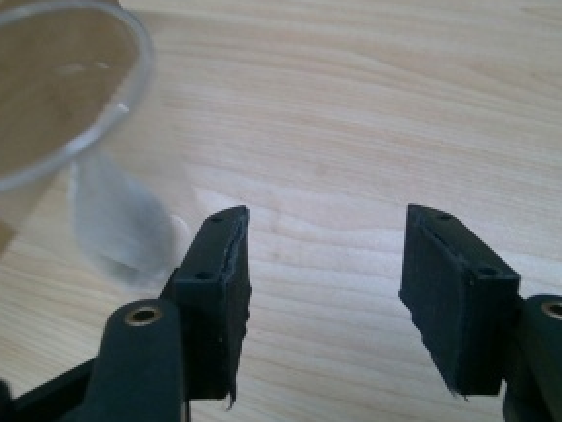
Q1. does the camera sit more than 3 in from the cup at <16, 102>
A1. yes

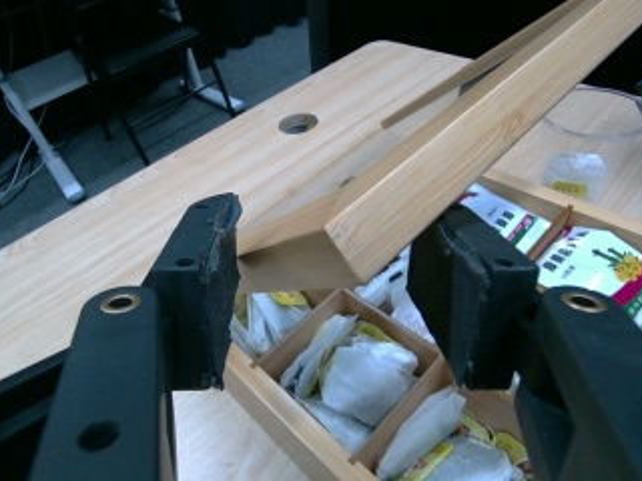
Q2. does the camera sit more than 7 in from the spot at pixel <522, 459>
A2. yes

